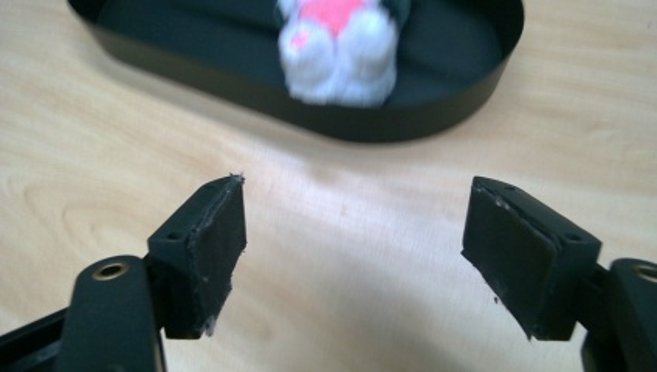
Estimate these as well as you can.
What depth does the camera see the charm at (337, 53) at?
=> 14.6 cm
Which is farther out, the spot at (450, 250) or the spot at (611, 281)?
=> The spot at (450, 250)
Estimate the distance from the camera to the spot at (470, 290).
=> 13.4 cm
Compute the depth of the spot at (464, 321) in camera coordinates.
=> 12.9 cm
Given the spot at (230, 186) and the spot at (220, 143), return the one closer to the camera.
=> The spot at (230, 186)
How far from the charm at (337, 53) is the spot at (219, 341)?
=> 12.9 cm
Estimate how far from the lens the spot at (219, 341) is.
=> 13.2 cm
